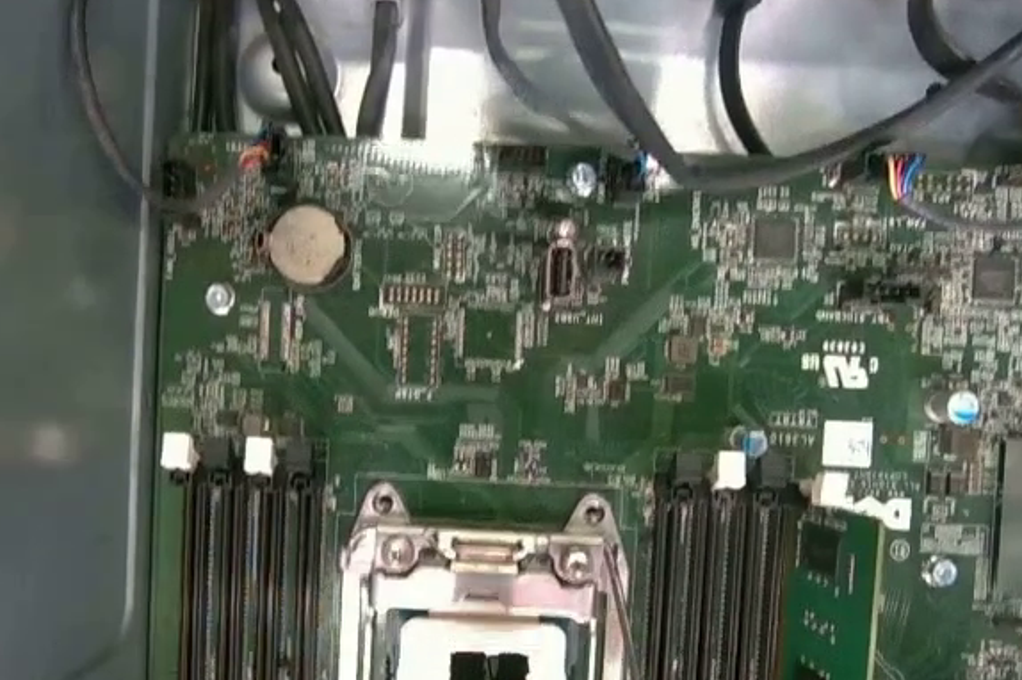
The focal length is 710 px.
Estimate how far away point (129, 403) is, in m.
0.180
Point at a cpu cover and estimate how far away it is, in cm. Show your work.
Pixel: (364, 599)
Opposite edges: (341, 609), (631, 624)
Span in the image = √((631 − 341)² + (624 − 609)²) = 290 px
True span ≈ 7.7 cm
Depth = focal length × true span / span in the image = 710 × 7.7 / 290 = 18.9 cm
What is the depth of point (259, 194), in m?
0.187
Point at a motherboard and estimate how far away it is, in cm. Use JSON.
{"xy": [474, 331], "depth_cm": 18.7}
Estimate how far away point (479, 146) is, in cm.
18.6
